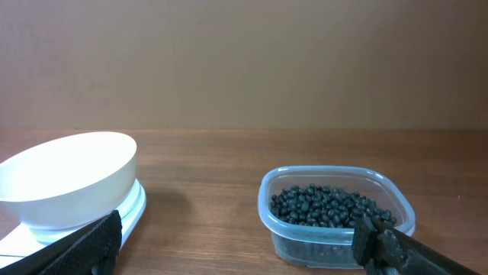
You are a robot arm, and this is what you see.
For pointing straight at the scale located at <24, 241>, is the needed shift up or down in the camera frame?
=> down
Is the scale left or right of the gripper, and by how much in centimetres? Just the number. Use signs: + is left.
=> 26.7
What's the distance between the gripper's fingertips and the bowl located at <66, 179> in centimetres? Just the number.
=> 38.5
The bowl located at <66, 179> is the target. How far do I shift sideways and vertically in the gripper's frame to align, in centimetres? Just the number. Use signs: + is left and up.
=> [26.7, -14.2]
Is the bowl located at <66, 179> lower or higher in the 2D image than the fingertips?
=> higher
